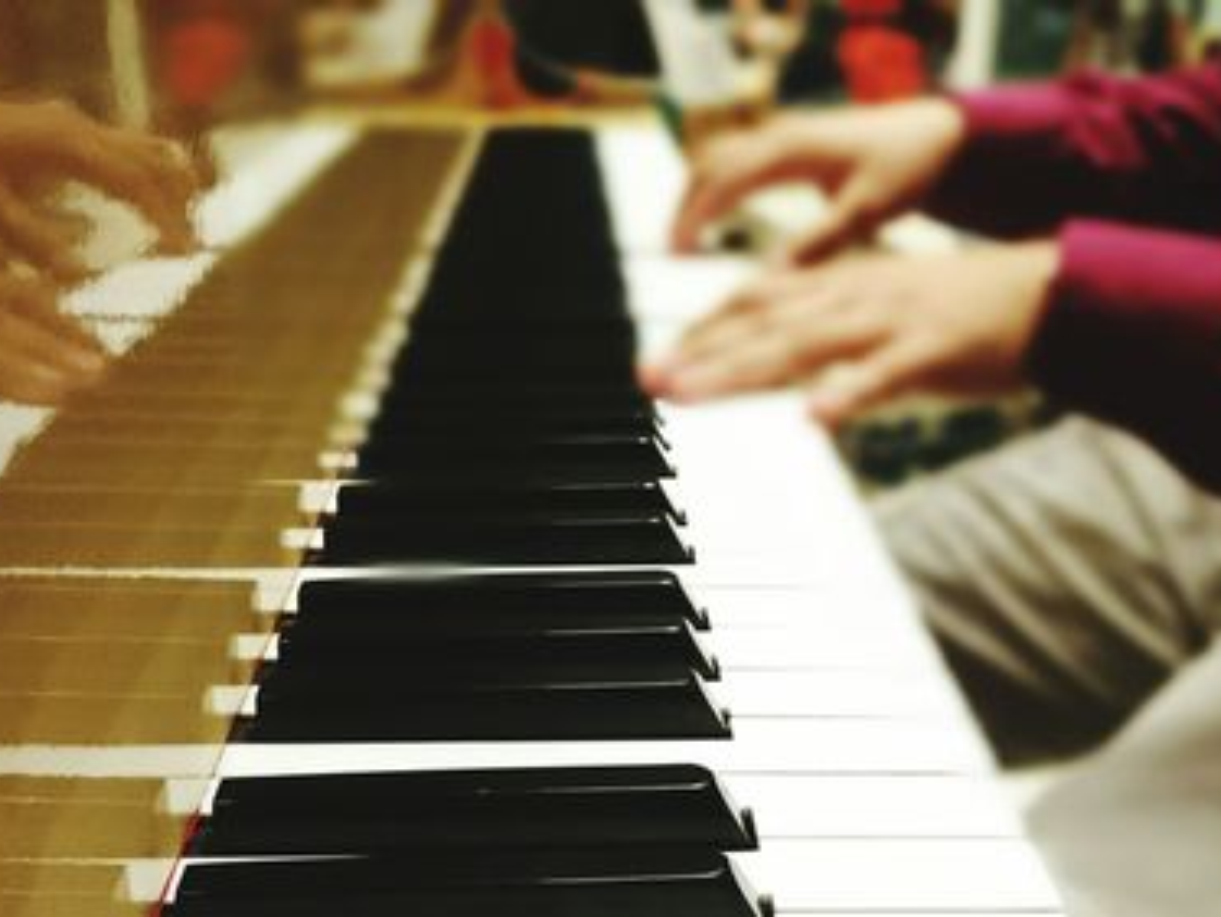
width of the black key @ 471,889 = 0.9 cm
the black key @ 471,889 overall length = 9.3 cm
